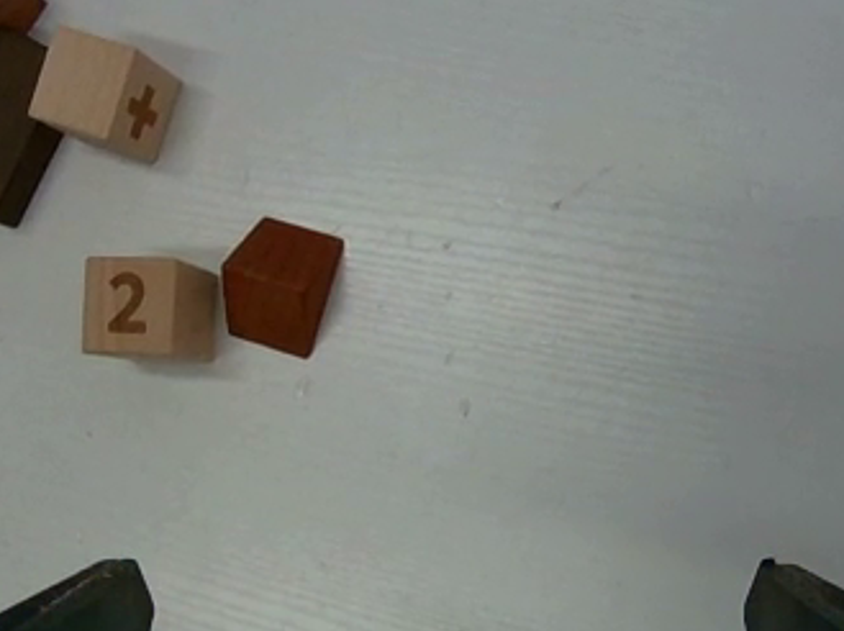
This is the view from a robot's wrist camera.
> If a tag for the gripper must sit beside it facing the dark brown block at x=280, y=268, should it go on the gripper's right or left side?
Left.
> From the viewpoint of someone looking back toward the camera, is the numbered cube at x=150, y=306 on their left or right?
Right.
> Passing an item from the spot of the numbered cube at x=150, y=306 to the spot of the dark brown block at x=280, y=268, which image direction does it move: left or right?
Right.
